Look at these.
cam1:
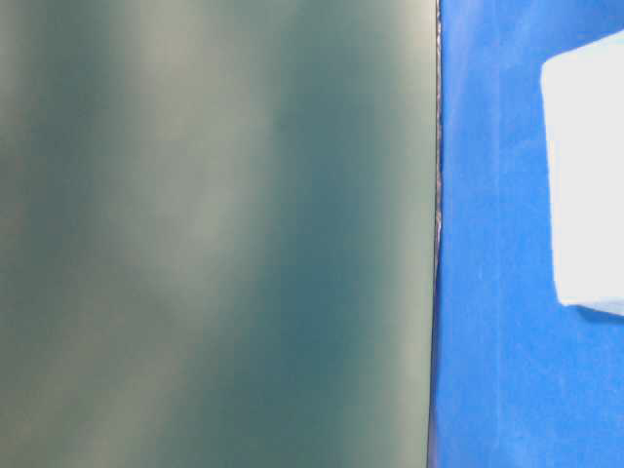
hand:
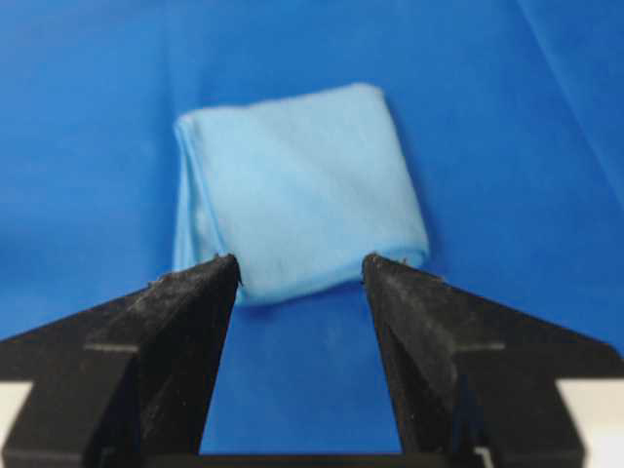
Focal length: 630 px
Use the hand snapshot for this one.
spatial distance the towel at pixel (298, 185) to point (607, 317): 0.20 m.
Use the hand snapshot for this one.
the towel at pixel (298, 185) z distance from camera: 0.40 m.
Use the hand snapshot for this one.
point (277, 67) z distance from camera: 0.48 m.
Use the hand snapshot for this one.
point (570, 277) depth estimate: 0.37 m.
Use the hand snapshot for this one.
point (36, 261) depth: 0.40 m.
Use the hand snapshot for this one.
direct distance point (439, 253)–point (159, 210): 0.18 m.
